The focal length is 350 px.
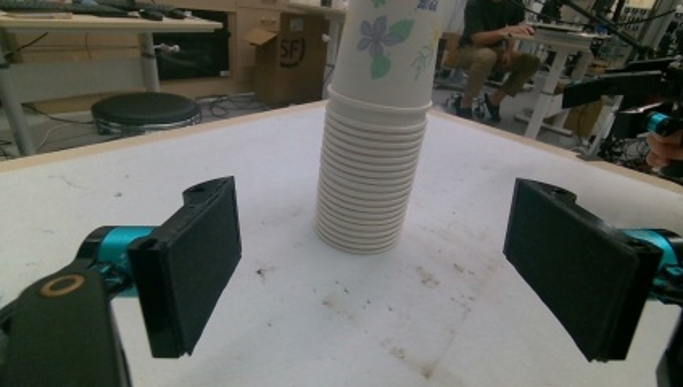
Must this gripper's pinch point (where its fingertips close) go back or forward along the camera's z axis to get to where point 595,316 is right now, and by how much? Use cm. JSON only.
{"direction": "back", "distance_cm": 4.1}

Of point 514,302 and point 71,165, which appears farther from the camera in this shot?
point 71,165

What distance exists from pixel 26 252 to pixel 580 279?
294 millimetres

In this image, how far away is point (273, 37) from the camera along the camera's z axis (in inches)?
93.32

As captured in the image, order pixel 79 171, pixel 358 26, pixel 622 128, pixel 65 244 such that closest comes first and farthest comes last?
pixel 358 26 → pixel 65 244 → pixel 79 171 → pixel 622 128

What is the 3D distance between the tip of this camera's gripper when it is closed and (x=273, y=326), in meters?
0.12

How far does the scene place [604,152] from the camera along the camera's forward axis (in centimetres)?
159.4

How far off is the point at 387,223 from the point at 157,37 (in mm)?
2382

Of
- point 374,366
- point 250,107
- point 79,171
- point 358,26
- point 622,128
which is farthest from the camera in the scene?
point 250,107

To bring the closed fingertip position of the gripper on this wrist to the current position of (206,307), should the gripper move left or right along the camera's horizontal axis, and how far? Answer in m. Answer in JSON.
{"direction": "left", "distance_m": 0.041}

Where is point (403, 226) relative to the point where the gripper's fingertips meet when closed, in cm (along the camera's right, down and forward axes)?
(4.4, 2.1, 19.2)

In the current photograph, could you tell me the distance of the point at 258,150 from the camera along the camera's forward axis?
40.3cm

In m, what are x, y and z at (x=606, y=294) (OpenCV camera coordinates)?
(0.053, 0.020, 0.070)

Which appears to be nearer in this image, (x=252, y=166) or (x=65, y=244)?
(x=65, y=244)

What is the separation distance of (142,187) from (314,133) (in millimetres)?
235

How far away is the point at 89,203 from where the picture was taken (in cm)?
27.5

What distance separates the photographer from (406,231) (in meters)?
0.30

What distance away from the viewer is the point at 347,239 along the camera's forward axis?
0.26 metres

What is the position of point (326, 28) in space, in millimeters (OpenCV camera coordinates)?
(-114, -1215, 2563)

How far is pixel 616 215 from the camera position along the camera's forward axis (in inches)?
15.17

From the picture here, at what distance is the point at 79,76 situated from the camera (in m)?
1.53

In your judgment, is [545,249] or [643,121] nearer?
[545,249]

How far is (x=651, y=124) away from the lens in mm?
336

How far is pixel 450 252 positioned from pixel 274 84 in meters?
2.46

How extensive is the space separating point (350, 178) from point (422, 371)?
0.12 meters

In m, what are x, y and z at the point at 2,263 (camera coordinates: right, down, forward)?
(-0.207, 0.043, 0.212)

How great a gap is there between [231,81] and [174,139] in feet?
8.24
